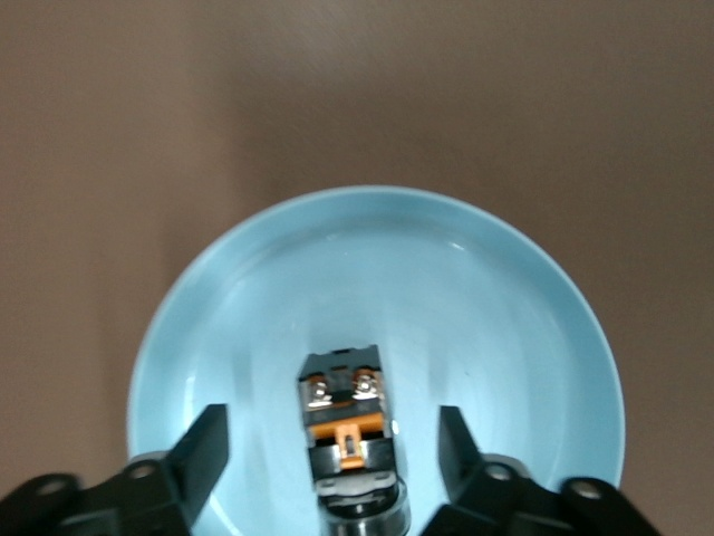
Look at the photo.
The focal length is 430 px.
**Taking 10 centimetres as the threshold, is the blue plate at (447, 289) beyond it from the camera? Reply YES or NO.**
YES

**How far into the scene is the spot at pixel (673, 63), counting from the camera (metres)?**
approx. 0.17 metres

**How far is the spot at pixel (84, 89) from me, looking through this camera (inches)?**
approx. 7 inches

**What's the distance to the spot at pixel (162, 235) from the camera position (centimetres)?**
approx. 18 centimetres

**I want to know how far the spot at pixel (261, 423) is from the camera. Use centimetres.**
approx. 18 centimetres

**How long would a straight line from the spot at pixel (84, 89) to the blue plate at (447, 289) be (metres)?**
approx. 0.17 metres

